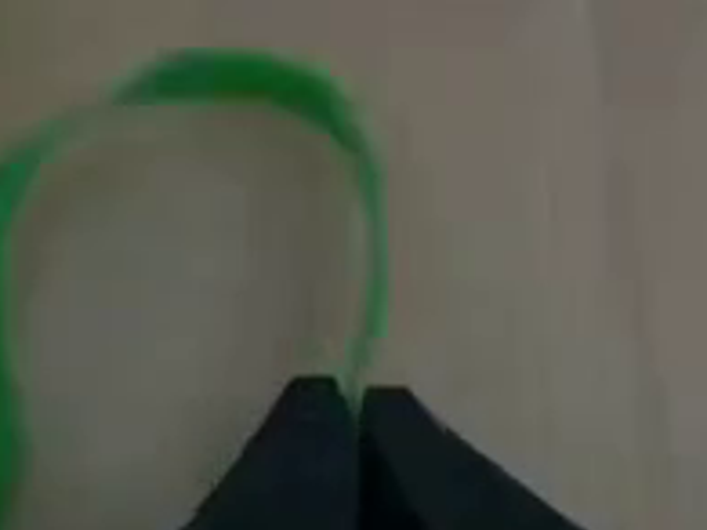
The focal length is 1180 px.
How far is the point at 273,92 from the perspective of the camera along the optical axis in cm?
12.3

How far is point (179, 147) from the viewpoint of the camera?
118mm

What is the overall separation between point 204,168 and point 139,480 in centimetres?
3.2

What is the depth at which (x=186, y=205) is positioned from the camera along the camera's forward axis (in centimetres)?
11.7

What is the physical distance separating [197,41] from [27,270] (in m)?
0.03

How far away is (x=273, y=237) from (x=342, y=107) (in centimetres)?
1.6

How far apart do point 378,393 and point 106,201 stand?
0.111ft

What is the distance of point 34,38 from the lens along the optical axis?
0.388ft

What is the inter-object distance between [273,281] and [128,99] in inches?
0.94

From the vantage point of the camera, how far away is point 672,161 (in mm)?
131

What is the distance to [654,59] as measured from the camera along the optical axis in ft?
0.44

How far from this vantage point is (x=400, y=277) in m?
0.12

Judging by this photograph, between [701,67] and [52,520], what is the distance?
0.281 ft

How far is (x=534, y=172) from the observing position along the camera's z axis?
0.13 meters

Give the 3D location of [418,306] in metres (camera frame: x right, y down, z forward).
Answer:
(0.006, 0.004, 0.119)

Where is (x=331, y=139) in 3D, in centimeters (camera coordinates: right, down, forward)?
(-0.3, -1.3, 12.3)

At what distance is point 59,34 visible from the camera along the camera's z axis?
0.390 ft

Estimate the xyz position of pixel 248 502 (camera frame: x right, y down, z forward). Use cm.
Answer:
(-0.7, 1.6, 7.9)
